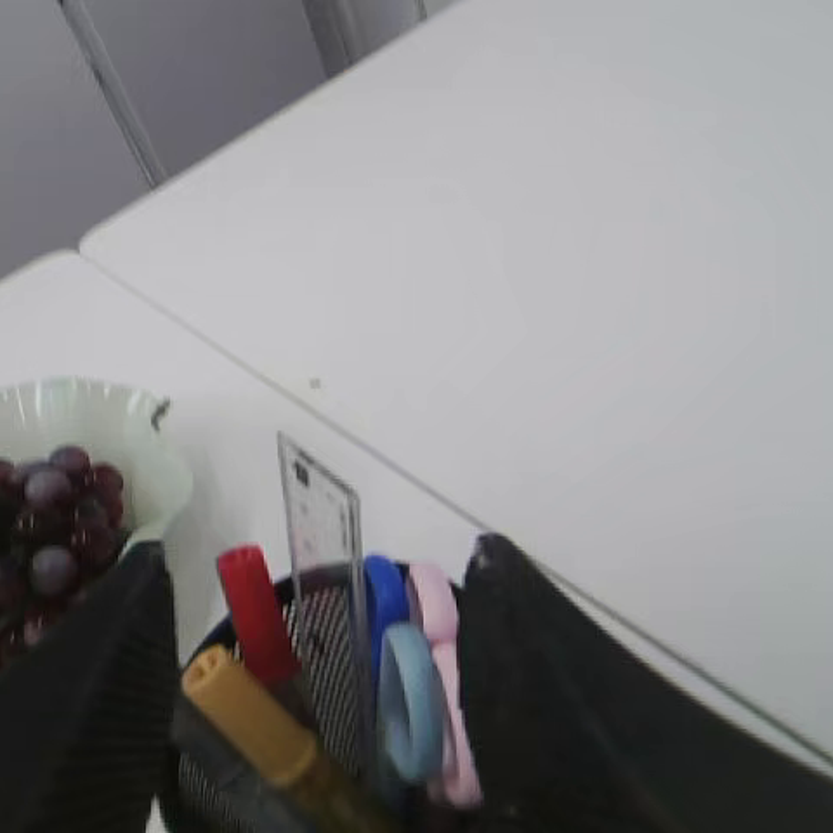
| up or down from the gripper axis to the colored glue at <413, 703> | down |
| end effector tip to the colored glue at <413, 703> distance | 5.7 cm |
